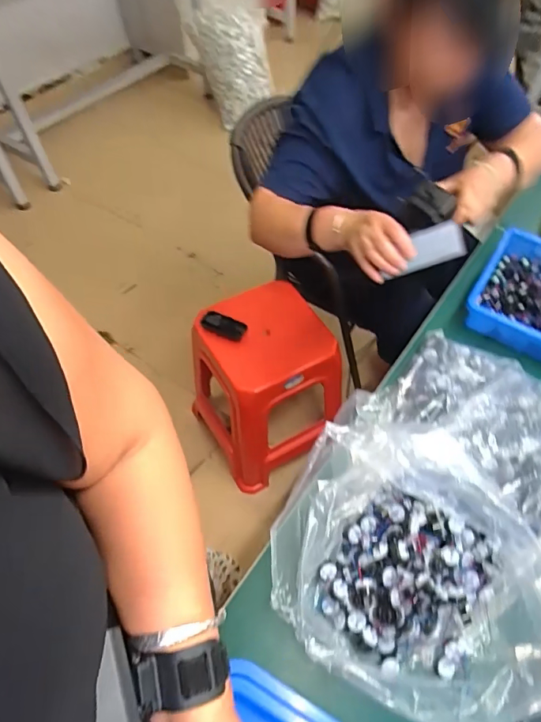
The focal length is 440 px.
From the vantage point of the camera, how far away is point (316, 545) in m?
0.522

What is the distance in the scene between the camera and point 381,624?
18.53 inches

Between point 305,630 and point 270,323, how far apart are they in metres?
0.788

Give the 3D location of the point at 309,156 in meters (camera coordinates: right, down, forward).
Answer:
(0.077, -0.366, 0.877)

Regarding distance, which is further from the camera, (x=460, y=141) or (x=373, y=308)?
(x=373, y=308)

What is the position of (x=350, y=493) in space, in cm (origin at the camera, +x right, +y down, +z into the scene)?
(10.6, 17.6, 55.9)

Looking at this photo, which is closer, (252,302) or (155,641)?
(155,641)

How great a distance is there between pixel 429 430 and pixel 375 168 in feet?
2.211

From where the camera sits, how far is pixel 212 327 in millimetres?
1131

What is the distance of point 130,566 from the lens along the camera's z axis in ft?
0.926

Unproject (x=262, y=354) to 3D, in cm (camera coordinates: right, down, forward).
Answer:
(-1.5, -0.7, 114.2)

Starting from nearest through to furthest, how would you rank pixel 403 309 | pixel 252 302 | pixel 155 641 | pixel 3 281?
pixel 3 281, pixel 155 641, pixel 252 302, pixel 403 309

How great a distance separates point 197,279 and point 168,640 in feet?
6.004

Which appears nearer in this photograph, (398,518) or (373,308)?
(398,518)

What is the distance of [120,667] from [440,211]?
0.757 metres

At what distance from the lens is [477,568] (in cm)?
48.4

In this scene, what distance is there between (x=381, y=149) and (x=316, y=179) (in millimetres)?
153

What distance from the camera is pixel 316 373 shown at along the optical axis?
1112mm

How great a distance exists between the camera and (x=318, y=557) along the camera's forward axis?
1.696 feet

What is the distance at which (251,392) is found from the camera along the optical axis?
1.065 meters

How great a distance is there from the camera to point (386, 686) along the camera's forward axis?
445 millimetres

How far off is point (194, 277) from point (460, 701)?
182.8cm

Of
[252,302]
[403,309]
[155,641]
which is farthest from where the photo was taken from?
[403,309]
